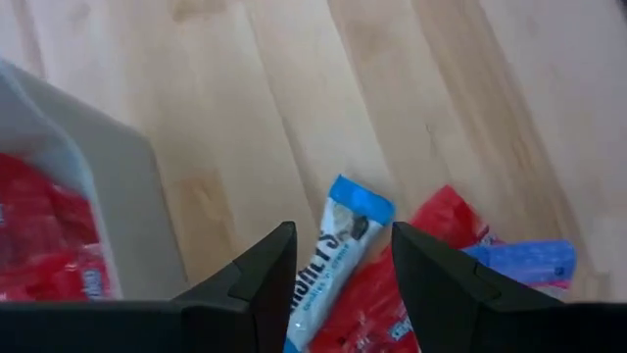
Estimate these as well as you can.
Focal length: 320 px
Along the tool's pointing axis, how far past the tip is the red packet near (442, 225) (inches)? Answer: Something like 2 in.
What side-to-side motion aligns the claw with the red packet near (442, 225) (inches)? Answer: About 2 in right, I think.
the 3d offset from hand to the blue packet near (518, 260) in hand frame
Give it in inches. Answer: The move is 3 in right, 1 in down and 1 in forward.
How far above or below the gripper's pointing line does the blue-and-silver mini bar sit in the in-hand camera (inches)? Answer: Just 1 in down.
Moving forward 3.6 in along where it's aimed, does the hand stay short of the blue-and-silver mini bar? Write 1 for yes and 0 for no. Answer: 0
